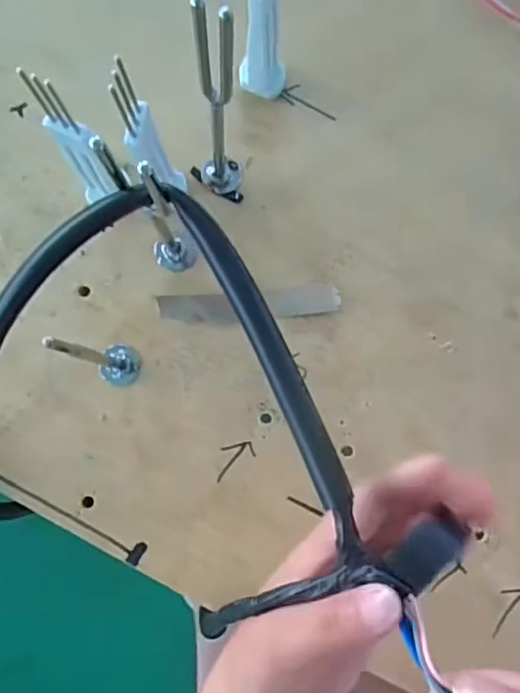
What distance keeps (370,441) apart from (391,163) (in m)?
0.179

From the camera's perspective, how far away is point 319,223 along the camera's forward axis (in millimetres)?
394

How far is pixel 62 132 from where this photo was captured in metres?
0.295

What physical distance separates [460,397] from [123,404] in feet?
0.690

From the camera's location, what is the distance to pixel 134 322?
1.257 feet

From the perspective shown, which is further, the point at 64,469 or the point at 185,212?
the point at 64,469

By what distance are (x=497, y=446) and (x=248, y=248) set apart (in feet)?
0.652

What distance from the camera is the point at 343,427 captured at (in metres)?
0.378

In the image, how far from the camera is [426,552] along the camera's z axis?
0.246m

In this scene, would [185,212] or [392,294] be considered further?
[392,294]

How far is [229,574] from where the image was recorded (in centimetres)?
37.1

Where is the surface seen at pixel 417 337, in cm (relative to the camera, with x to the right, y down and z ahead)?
(9.9, -0.6, 38.4)

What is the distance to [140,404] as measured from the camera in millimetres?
379

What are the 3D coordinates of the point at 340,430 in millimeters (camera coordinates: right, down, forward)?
(50, 52, 378)

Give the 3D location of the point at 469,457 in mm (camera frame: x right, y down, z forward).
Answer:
(130, 69, 377)

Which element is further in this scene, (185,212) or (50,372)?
(50,372)

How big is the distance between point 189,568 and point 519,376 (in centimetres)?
23.6

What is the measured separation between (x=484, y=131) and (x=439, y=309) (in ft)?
0.392

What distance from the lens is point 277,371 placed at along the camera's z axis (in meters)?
0.255

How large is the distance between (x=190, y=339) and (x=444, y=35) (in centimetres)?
25.1

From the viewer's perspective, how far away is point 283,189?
39.5cm
